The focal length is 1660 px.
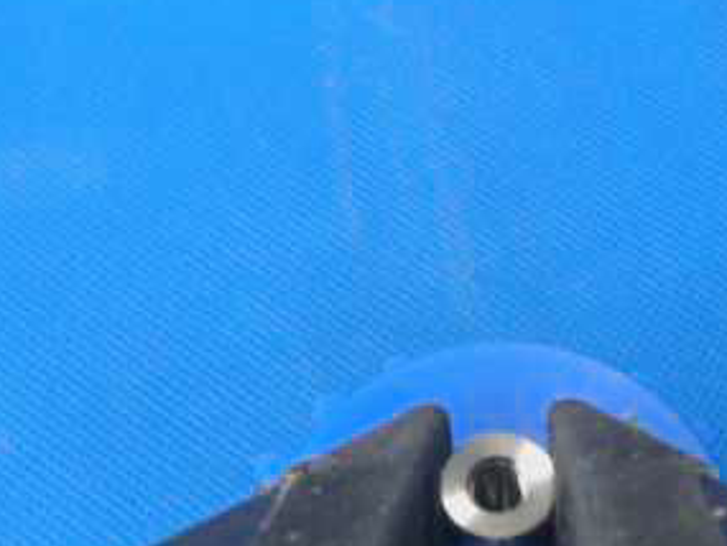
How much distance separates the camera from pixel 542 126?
24.8cm

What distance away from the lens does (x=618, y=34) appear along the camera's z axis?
25.7 cm

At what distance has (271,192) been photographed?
24.3cm

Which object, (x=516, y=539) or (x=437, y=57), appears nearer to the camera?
(x=516, y=539)

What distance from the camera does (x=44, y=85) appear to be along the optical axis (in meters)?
0.254

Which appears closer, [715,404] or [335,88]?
[715,404]

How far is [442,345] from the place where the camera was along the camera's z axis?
228mm

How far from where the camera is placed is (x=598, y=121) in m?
0.248

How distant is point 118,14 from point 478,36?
0.181 feet

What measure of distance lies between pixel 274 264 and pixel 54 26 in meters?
0.055

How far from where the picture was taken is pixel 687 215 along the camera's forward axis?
0.239 m

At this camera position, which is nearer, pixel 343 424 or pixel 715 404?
pixel 343 424

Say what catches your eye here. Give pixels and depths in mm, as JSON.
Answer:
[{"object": "shaft", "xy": [496, 488], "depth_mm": 155}]

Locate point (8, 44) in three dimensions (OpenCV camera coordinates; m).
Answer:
(-0.053, -0.034, 0.258)

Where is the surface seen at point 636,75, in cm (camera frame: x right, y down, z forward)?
(4.1, -3.0, 25.2)

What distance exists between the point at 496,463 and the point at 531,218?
0.091 metres

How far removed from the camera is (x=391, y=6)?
261 mm

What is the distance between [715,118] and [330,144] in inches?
2.27
